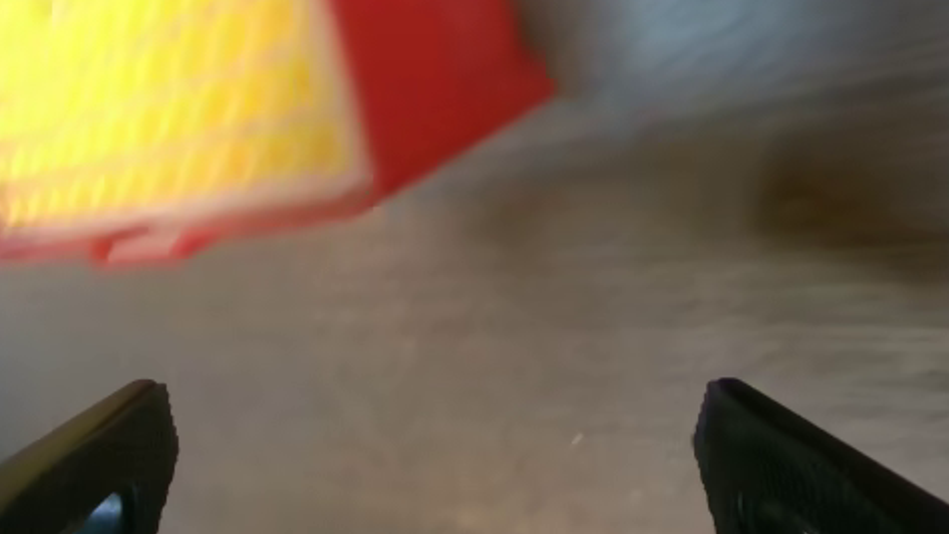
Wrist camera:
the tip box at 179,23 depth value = 98 mm
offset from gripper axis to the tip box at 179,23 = 39 mm to the left and 49 mm up
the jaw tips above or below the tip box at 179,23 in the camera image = below
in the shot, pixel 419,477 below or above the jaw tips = below
